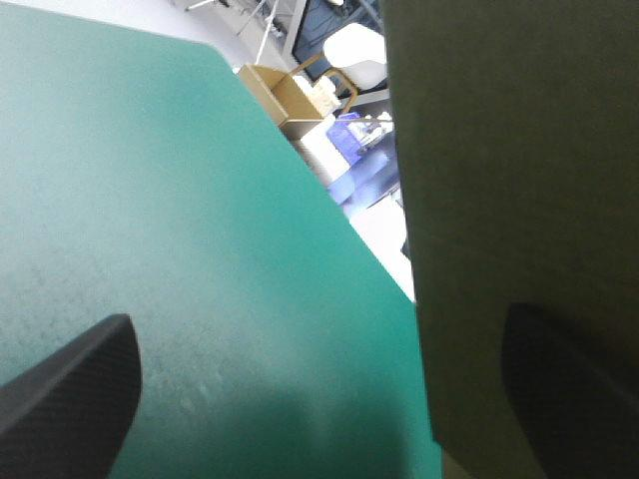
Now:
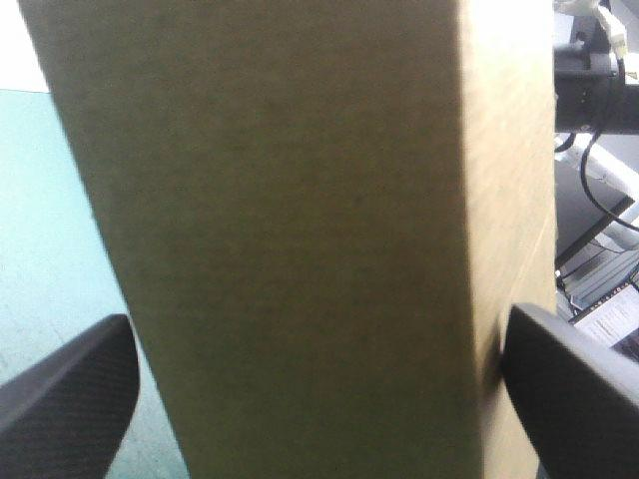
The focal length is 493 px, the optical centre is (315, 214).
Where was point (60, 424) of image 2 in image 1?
on the gripper
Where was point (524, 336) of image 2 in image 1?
on the gripper
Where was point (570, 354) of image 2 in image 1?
on the gripper
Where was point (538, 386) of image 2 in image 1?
on the gripper
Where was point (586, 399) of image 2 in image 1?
on the gripper
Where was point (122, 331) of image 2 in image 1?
on the gripper
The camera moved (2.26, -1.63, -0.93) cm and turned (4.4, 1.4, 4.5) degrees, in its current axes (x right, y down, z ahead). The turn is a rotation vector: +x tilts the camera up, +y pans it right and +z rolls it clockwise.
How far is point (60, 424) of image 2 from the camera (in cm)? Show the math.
Match in image 1: it moves with the camera, so can't triangulate
Estimated depth ~ 8.8 cm
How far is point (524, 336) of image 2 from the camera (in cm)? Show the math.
Match in image 1: it moves with the camera, so can't triangulate
Estimated depth ~ 10.8 cm
